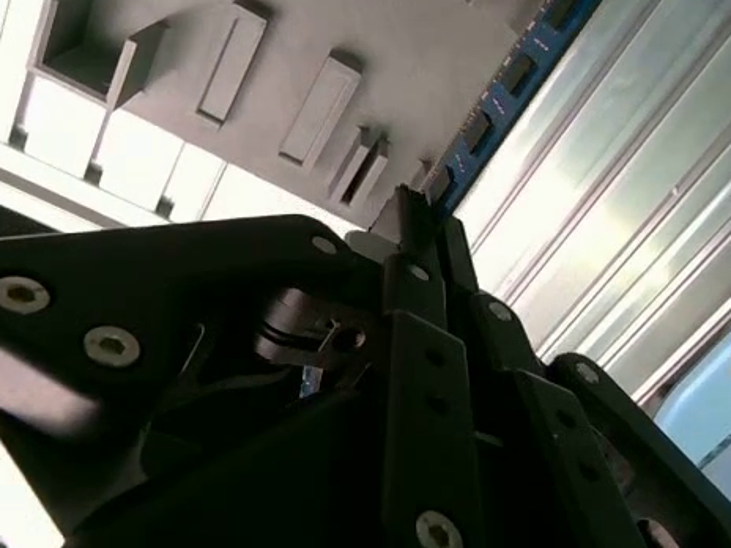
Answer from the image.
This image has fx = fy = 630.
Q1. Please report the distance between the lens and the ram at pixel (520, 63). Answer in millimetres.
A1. 154 millimetres

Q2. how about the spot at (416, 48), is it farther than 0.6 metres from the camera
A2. No

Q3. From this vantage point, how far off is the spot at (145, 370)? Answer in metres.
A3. 0.074 metres

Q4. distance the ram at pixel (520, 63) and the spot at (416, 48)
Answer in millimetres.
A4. 146 millimetres

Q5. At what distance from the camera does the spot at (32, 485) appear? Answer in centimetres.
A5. 6.6 centimetres

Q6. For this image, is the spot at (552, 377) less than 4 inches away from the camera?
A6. No

